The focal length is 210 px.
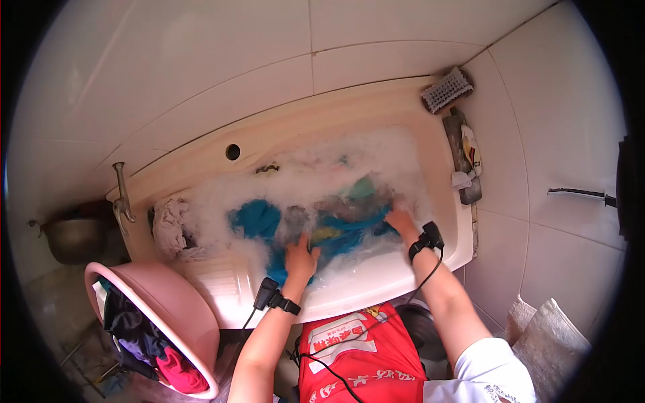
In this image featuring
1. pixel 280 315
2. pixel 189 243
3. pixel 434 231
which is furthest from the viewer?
pixel 189 243

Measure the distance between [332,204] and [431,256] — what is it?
274 millimetres

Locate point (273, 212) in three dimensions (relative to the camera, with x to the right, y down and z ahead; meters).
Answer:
(-0.116, 0.058, 0.502)

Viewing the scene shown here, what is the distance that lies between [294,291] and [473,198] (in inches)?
17.97

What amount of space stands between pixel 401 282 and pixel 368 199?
0.749 ft

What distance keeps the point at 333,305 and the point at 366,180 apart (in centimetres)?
32.9

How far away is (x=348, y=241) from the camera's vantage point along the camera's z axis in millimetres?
532

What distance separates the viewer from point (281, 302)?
1.196 ft

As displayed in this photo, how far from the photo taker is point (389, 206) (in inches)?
20.26

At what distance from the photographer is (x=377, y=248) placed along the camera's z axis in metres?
0.536

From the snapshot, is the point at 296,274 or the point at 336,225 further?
the point at 336,225

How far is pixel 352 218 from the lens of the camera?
511 mm

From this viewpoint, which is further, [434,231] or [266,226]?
[266,226]

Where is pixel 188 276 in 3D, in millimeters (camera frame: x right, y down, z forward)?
(-396, 263, 488)

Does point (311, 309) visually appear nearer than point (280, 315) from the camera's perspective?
No

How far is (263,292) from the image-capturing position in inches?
14.48

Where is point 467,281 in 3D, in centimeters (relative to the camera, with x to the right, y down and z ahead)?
(47.5, 29.7, 49.0)

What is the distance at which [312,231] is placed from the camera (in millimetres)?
514

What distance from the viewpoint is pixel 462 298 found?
27.3 cm

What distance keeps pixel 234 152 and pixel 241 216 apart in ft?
0.553

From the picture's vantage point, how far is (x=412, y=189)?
20.20 inches

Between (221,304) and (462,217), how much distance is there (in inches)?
25.97

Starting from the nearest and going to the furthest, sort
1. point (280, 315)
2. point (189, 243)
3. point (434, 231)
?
point (280, 315)
point (434, 231)
point (189, 243)
